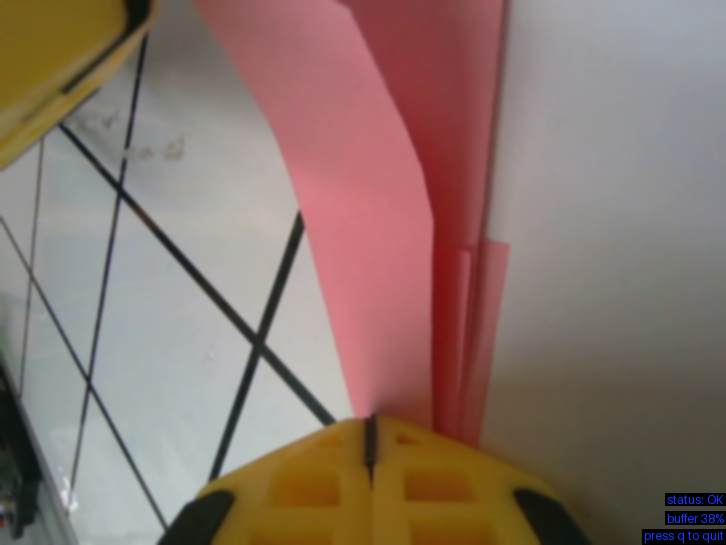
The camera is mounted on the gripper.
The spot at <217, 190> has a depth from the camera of 13.1 cm.
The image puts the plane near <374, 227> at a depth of 9.2 cm.
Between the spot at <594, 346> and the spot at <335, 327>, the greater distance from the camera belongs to the spot at <335, 327>.
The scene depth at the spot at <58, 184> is 22.3 cm.
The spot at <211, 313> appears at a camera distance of 13.8 cm.
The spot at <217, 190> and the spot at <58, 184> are 14.5 cm apart.
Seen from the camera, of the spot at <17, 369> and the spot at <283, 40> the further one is the spot at <17, 369>.
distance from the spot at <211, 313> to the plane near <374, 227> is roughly 7.0 cm
